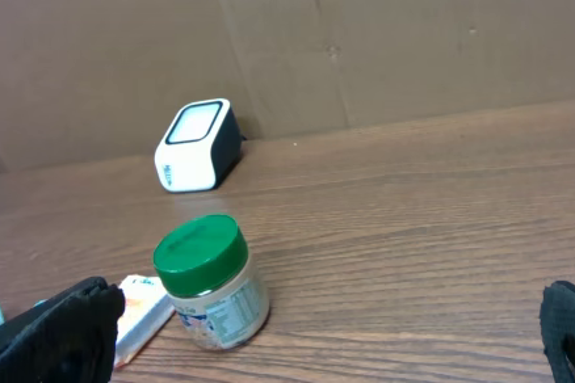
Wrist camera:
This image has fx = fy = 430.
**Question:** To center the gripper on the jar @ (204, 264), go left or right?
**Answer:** left

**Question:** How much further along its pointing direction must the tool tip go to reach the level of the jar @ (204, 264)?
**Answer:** approx. 0.159 metres

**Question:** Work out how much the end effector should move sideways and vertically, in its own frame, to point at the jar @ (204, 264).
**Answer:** left by 0.093 metres, then down by 0.124 metres

